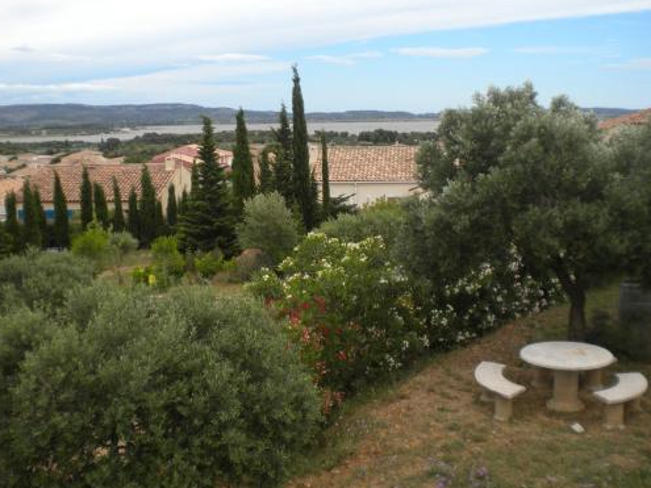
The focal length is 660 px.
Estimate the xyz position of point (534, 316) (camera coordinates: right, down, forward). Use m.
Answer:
(4.39, 1.51, 13.96)

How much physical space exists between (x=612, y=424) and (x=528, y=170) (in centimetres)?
350

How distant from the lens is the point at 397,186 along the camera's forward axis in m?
37.5

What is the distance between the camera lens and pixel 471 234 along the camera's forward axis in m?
9.69

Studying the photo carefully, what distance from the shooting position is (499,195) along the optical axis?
937 cm

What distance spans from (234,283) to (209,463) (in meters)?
20.5

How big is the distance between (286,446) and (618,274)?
576 cm

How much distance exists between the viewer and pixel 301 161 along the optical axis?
97.9ft

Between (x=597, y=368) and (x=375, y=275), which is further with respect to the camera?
(x=375, y=275)

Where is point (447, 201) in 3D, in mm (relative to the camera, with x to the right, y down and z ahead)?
(1765, -609, 9542)

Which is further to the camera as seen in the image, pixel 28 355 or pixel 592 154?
pixel 592 154

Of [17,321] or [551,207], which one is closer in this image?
[17,321]

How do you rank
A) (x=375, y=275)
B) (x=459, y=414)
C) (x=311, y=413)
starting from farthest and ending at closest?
(x=375, y=275) → (x=459, y=414) → (x=311, y=413)

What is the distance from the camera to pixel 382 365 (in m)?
12.0

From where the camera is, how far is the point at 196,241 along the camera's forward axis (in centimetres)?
3030

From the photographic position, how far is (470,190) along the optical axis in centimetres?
949

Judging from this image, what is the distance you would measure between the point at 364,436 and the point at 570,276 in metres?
4.70

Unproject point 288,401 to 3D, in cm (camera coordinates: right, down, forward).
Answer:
(-37, 156, 660)

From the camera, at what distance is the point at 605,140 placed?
11.0 metres

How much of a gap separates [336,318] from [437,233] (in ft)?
8.59

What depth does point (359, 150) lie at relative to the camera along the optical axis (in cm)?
4090

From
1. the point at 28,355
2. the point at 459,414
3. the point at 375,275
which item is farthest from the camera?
the point at 375,275

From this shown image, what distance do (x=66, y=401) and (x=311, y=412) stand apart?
242 centimetres
